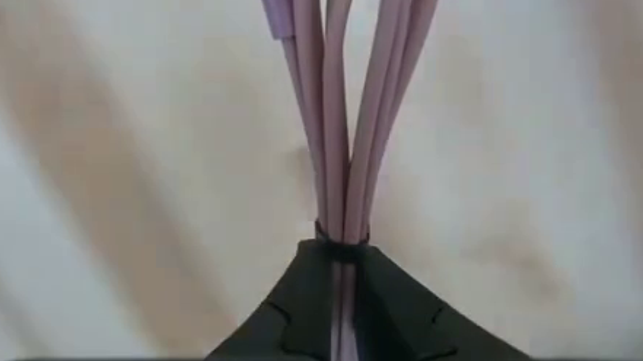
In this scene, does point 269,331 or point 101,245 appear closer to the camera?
point 269,331

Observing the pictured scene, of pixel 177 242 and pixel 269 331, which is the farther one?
pixel 177 242

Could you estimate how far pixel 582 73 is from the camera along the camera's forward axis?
19.7 centimetres

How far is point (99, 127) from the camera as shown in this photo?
0.594 feet

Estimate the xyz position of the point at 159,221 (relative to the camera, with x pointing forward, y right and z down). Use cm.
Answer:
(19.3, -6.7, 1.7)

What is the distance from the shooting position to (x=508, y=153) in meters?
0.202

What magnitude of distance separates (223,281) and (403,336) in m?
0.150

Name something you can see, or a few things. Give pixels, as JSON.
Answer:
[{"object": "looped pink cable", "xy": [340, 80]}]

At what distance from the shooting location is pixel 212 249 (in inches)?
7.84

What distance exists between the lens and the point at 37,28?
169mm

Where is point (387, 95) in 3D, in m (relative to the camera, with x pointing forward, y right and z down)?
(0.094, 0.013, -0.017)

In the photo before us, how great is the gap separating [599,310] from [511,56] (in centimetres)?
12.8

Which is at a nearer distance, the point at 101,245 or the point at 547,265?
the point at 101,245

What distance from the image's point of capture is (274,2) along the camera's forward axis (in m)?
0.100

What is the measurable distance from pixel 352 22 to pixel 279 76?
0.034 meters

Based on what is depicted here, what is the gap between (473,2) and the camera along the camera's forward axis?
185 mm

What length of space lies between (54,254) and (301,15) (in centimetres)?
15.6

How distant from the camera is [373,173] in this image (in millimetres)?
99
